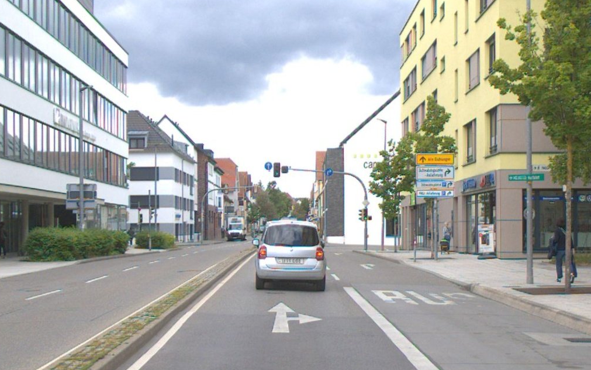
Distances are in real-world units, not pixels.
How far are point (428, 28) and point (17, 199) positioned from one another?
27068mm

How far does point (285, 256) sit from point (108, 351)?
11190mm

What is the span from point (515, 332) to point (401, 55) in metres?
61.7

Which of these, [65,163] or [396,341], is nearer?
[396,341]

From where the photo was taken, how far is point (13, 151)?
47191 millimetres

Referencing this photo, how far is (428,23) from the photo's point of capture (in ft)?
196

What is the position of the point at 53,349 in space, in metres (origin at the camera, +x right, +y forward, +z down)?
(-2.97, 11.61, 1.93)

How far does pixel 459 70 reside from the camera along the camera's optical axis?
4817cm

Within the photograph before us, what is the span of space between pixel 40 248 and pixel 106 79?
2999 centimetres

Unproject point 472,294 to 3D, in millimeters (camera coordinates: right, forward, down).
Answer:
(4085, 21618, 2411)

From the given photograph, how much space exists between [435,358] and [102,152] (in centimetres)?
6042

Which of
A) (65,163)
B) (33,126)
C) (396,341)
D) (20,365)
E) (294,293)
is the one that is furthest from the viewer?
(65,163)

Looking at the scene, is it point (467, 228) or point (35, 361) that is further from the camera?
point (467, 228)

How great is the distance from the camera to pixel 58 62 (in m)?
56.0

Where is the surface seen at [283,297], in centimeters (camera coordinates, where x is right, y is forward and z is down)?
(-26, 1974, 225)

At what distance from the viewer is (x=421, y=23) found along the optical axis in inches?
2488

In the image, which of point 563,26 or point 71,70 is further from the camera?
point 71,70

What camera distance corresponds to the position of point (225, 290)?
70.5 ft

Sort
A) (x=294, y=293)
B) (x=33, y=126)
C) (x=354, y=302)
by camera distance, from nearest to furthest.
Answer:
1. (x=354, y=302)
2. (x=294, y=293)
3. (x=33, y=126)

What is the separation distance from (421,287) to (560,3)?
7.49 m

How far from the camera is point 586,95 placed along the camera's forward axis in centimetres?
2023

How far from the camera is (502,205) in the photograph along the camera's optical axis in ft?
127

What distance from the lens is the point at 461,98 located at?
47934mm
